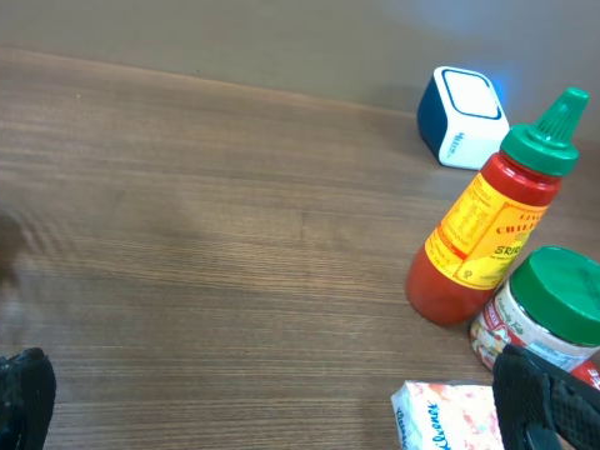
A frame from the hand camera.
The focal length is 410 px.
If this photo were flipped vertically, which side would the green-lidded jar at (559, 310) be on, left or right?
right
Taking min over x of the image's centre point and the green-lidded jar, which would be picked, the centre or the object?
the centre
